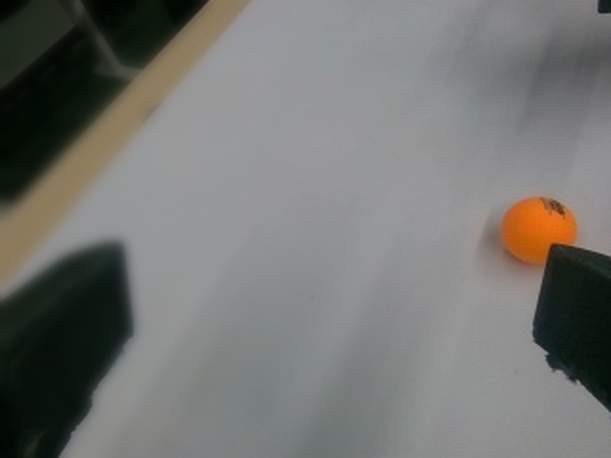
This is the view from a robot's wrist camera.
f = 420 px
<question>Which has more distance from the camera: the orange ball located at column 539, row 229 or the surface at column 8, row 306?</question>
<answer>orange ball located at column 539, row 229</answer>
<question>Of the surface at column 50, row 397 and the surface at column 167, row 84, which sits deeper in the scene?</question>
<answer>surface at column 167, row 84</answer>
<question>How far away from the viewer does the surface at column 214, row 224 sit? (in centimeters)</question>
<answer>33.2</answer>
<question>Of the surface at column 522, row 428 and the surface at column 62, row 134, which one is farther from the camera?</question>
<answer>surface at column 62, row 134</answer>
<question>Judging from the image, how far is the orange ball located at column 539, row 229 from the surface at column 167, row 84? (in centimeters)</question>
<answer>42.0</answer>
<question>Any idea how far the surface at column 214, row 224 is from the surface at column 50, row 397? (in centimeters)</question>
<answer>27.8</answer>
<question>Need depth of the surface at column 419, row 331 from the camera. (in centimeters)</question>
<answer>25.5</answer>
